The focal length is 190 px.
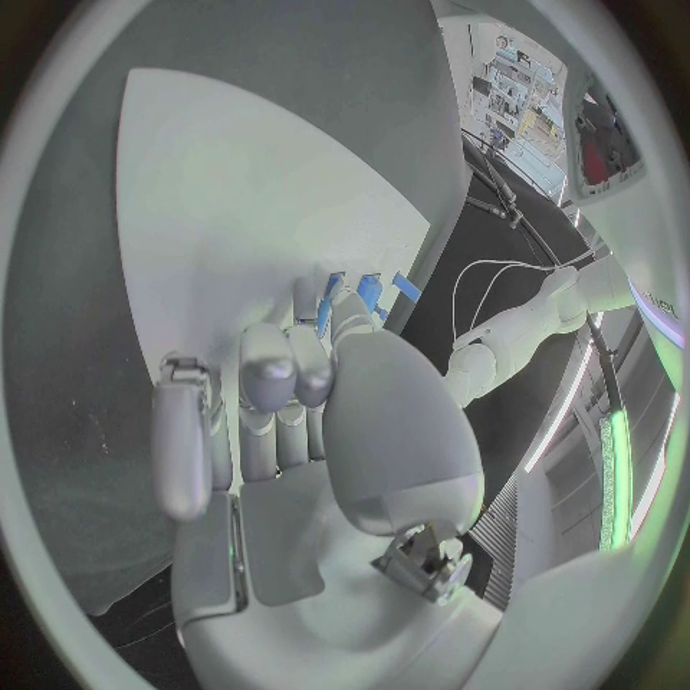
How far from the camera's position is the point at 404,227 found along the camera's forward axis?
0.717 feet

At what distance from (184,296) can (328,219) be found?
0.091m

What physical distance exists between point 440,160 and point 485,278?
21.11 inches

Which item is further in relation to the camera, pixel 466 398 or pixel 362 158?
pixel 466 398

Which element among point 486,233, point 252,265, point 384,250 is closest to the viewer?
point 252,265

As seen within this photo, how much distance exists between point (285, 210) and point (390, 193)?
0.378ft

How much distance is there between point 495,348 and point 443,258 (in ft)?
1.423

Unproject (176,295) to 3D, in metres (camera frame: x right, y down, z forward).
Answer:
(-0.069, -0.017, 0.065)

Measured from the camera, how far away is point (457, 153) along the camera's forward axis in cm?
24.0

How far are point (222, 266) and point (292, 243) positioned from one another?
4.2 cm

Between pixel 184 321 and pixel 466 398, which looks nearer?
pixel 184 321

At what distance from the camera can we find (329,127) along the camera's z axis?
0.254 ft

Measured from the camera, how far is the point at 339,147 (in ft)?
0.294

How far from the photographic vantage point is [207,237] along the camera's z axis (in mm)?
65

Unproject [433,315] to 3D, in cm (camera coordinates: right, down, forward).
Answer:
(36.8, -8.8, 68.7)

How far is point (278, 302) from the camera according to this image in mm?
120

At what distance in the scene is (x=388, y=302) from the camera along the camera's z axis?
335 millimetres

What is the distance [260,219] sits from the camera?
8.1 centimetres

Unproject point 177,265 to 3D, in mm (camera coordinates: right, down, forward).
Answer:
(-64, -25, 60)

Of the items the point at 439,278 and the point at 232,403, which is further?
the point at 439,278

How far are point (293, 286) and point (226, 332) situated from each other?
4.9 cm

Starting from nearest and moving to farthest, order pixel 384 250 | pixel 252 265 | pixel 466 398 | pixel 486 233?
1. pixel 252 265
2. pixel 384 250
3. pixel 466 398
4. pixel 486 233

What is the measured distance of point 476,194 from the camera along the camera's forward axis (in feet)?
1.748
